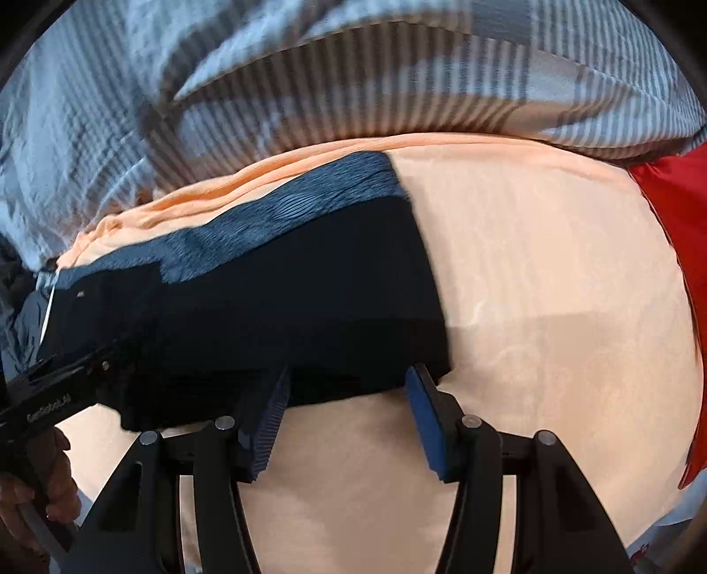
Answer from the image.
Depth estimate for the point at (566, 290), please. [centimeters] Depth: 15.1 cm.
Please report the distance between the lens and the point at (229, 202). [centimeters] The camera is 23.6 cm from the point at (229, 202).
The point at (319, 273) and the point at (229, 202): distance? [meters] Around 0.151 m.
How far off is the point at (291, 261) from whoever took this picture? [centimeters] 16.2 cm or so.
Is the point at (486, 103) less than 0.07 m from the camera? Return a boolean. false
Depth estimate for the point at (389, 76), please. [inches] The depth is 5.9 in.
